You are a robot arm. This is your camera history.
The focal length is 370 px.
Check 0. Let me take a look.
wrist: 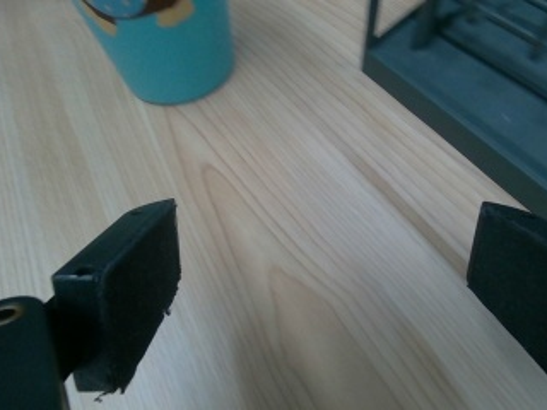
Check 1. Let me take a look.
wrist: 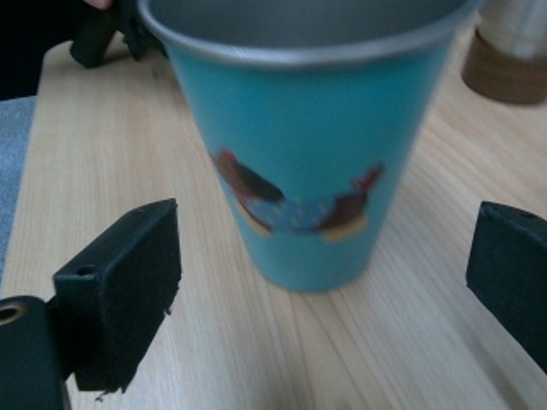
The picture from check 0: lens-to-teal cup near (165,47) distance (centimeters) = 16.4
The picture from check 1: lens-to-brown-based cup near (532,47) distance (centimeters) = 20.8
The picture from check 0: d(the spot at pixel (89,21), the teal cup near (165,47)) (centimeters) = 3.2
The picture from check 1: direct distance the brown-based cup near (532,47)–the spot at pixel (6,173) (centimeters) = 137.8
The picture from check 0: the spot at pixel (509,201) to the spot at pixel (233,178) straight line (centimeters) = 11.4
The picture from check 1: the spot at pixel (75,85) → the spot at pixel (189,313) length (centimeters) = 23.0
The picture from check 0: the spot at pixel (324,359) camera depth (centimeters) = 11.8
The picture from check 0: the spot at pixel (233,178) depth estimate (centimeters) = 16.3
